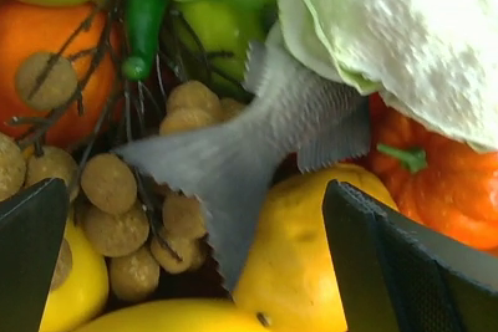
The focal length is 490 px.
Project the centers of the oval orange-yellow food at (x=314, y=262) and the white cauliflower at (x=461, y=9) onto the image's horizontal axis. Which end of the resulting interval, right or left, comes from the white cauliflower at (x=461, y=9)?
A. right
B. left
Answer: A
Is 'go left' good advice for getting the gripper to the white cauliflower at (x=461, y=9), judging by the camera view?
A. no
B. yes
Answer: A
